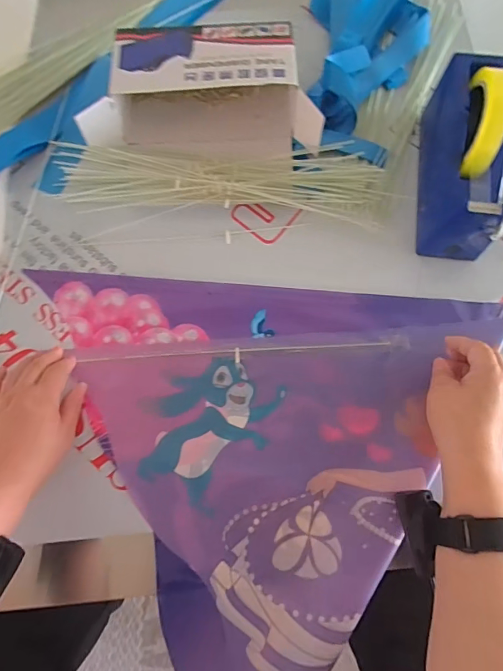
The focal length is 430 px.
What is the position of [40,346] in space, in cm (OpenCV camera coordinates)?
(-24.1, 1.2, 49.0)

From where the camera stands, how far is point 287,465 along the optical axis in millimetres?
446

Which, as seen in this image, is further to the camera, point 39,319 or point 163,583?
point 39,319

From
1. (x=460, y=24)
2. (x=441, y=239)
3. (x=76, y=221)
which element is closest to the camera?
(x=441, y=239)

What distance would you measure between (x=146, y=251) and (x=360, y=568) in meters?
0.411

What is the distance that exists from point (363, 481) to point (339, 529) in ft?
0.171

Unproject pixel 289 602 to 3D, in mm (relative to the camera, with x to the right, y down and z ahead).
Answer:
(36, 255, 408)

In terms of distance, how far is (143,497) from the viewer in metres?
0.435

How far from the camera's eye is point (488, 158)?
0.431 metres

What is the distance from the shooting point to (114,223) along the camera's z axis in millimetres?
514

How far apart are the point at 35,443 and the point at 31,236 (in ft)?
0.870

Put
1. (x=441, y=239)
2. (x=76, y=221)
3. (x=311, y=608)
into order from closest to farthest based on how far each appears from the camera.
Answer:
(x=311, y=608) < (x=441, y=239) < (x=76, y=221)

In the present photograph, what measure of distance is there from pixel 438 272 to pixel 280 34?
333mm

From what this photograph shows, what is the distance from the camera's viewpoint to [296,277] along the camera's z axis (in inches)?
20.07

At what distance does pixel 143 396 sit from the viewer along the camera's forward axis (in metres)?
0.468

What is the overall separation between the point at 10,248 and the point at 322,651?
0.539 meters

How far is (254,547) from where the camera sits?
0.427 metres

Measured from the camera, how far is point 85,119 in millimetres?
483

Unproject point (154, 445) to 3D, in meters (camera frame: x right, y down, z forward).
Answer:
(-0.103, 0.117, 0.452)

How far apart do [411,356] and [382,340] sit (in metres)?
0.036

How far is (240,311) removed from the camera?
49.4cm

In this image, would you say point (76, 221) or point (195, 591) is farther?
point (76, 221)

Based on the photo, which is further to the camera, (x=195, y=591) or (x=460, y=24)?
(x=460, y=24)
